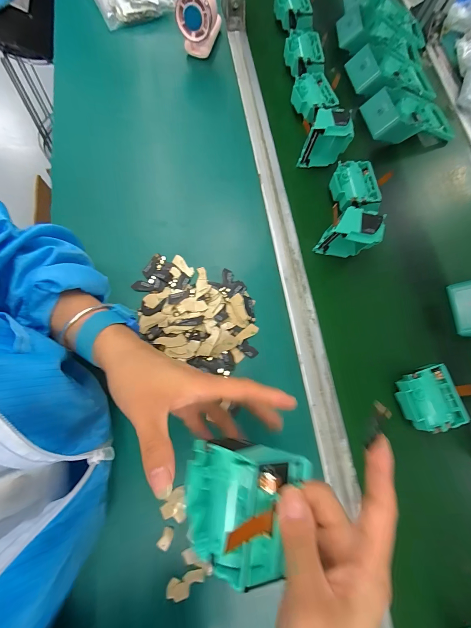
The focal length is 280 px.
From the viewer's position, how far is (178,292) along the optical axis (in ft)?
1.216

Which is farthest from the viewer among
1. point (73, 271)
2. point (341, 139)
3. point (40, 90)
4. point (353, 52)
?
point (40, 90)

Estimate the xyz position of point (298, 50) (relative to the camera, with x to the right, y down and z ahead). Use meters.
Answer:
(0.117, -0.483, 0.519)

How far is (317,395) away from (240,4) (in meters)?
0.719

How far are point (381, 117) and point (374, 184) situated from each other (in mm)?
143

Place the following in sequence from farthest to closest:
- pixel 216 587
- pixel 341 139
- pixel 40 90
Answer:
pixel 40 90, pixel 341 139, pixel 216 587

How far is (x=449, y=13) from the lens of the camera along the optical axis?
1.992 ft

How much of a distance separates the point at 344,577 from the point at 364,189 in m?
0.464

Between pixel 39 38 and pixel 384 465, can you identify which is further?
pixel 39 38

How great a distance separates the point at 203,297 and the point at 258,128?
1.057 ft

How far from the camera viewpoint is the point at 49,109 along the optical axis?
1.215 metres

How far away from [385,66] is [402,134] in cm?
18.5

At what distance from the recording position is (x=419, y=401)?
34.4 cm

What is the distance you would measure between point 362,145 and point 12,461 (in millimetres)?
691

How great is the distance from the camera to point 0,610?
16.5cm

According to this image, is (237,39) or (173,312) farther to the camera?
(237,39)

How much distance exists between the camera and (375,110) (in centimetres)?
48.6

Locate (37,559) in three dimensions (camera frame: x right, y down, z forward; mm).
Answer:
(-125, 157, 186)

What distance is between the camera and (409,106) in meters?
0.525

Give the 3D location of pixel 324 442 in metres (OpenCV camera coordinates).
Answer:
(0.109, 0.158, 0.342)

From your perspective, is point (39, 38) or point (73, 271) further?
point (39, 38)

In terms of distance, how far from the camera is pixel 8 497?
18.3cm

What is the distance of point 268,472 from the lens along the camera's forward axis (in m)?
0.181
